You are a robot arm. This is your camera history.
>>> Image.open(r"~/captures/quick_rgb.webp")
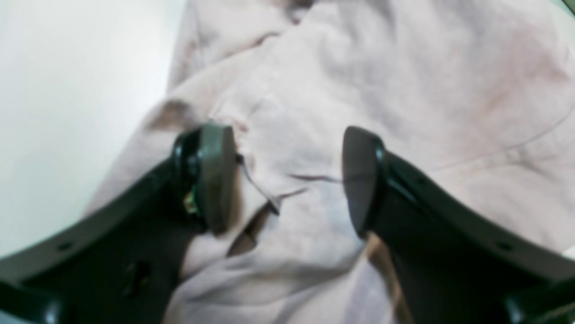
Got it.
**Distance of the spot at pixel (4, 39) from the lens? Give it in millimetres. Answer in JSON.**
{"value_mm": 167}

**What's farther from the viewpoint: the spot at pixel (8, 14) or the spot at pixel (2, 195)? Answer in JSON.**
{"value": "spot at pixel (8, 14)"}

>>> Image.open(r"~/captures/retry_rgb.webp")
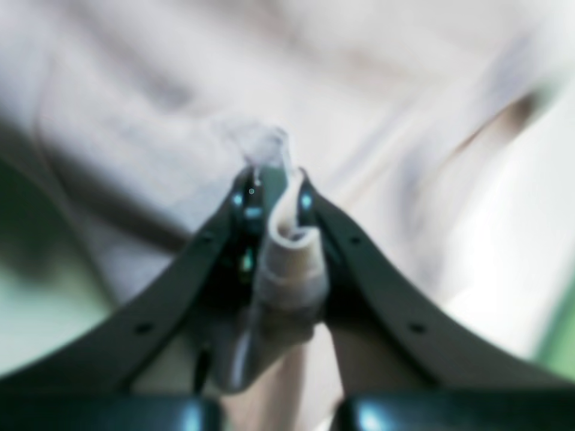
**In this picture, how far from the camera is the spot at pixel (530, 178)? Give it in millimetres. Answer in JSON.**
{"value_mm": 315}

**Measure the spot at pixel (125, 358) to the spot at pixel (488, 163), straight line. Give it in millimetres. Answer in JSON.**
{"value_mm": 329}

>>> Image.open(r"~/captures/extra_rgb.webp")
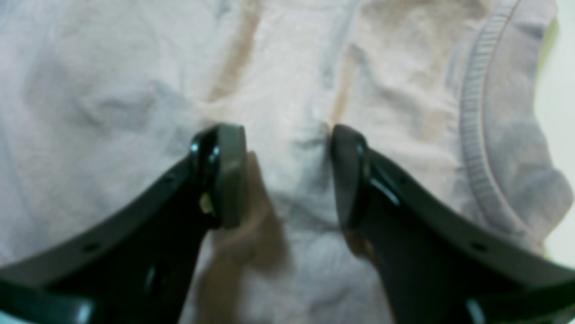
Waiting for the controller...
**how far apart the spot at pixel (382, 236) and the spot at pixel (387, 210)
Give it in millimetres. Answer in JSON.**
{"value_mm": 10}

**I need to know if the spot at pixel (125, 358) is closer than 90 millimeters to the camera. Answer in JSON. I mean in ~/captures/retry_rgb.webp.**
{"value": true}

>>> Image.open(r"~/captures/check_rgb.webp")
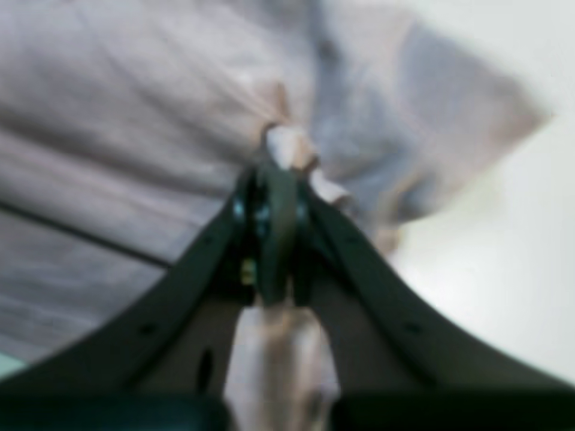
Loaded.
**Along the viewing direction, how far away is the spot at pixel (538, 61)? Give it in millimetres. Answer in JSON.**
{"value_mm": 149}

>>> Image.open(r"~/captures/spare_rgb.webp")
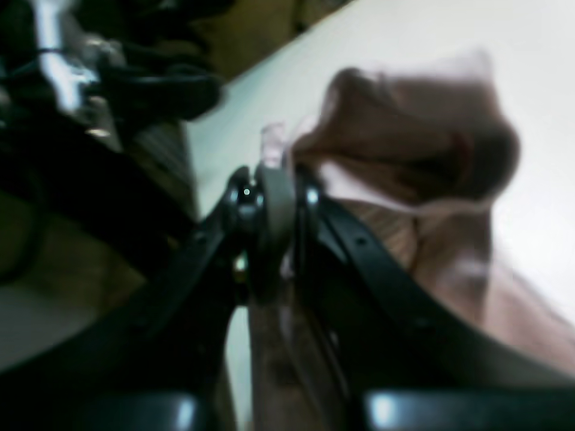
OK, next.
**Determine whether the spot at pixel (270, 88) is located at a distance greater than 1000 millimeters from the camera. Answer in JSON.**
{"value": false}

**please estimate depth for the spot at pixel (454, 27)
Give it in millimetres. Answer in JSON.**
{"value_mm": 369}

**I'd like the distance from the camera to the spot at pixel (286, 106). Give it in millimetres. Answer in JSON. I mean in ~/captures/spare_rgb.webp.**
{"value_mm": 424}

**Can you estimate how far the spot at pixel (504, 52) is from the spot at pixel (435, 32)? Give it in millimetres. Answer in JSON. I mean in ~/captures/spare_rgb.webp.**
{"value_mm": 86}

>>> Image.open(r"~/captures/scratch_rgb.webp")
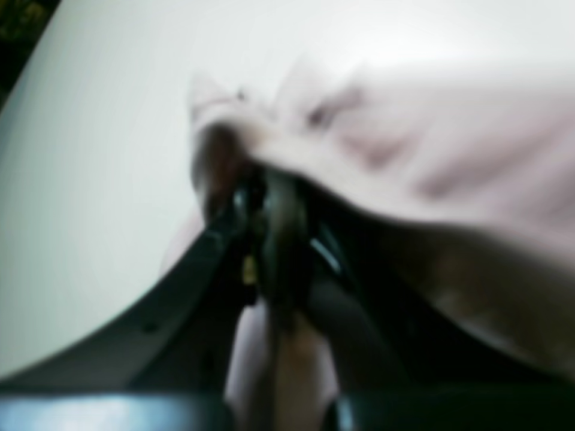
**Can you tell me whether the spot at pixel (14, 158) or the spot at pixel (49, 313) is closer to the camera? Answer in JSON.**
{"value": "spot at pixel (49, 313)"}

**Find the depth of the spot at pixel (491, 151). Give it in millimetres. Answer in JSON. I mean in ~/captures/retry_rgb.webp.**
{"value_mm": 299}

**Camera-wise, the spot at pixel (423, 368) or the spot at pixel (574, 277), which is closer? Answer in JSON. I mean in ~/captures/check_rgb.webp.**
{"value": "spot at pixel (423, 368)"}

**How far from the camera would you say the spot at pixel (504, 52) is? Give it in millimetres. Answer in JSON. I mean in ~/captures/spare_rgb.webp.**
{"value_mm": 324}

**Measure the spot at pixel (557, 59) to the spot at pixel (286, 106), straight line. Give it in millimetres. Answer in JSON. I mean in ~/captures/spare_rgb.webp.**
{"value_mm": 276}

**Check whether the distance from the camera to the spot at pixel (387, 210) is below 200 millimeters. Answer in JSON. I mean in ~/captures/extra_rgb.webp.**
{"value": true}

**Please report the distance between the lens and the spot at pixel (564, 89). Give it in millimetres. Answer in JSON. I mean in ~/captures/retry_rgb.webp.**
{"value_mm": 332}

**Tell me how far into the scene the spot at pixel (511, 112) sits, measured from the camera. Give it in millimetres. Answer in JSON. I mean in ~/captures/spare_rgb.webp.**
{"value_mm": 289}

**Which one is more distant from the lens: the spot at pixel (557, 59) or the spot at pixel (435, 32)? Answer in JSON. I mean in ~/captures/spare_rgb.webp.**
{"value": "spot at pixel (435, 32)"}

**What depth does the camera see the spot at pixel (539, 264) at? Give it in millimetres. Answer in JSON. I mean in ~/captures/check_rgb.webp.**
{"value_mm": 158}

